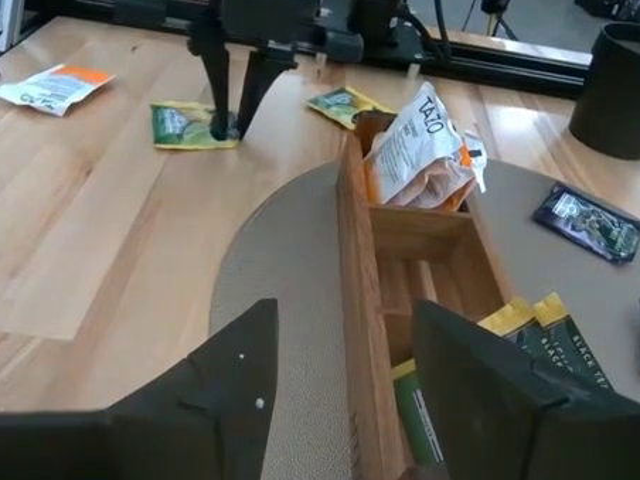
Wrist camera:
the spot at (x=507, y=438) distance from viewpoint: 0.068 metres
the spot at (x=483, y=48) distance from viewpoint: 0.585 metres
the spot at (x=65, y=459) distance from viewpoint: 0.035 metres
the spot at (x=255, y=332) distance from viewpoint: 0.084 metres
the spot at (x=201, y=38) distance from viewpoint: 0.326 metres
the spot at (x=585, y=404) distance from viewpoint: 0.061 metres
